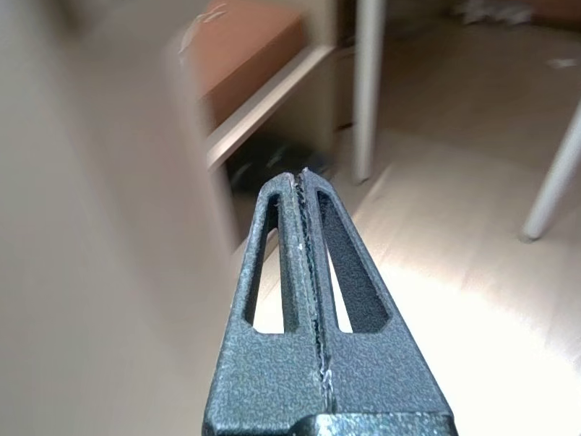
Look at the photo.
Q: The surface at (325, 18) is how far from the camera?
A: 101.9cm
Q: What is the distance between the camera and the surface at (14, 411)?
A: 35.0cm
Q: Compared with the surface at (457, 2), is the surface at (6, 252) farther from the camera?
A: No
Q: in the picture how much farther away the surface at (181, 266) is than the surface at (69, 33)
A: 19.8cm
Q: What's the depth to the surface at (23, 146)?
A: 27.5cm
